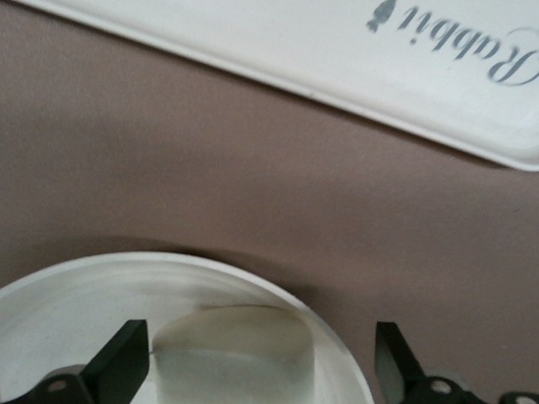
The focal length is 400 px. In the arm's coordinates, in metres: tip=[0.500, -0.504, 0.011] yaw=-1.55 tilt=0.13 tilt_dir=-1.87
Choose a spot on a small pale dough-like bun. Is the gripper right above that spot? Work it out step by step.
Small pale dough-like bun: at (229, 371)
Going straight down, the gripper lands at: (261, 345)
Gap right in the picture ≈ -0.013 m
Gap up in the picture ≈ 0.000 m
Picture right, in the arm's axes = (cos(yaw), sin(yaw)) = (cos(-1.55), sin(-1.55)) = (0.021, -1.000)
Picture up, in the arm's axes = (-sin(yaw), cos(yaw)) = (1.000, 0.021)
Move = gap right * picture right + gap up * picture up = -0.013 * (0.021, -1.000) + 0.000 * (1.000, 0.021) = (0.000, 0.013) m
Target = tip + move = (0.500, -0.504) + (0.000, 0.013) = (0.500, -0.491) m
Distance to move = sqrt(0.000^2 + 0.013^2) = 0.013 m
Lined up (within 0.02 m)? 0.013 < 0.02, so yes
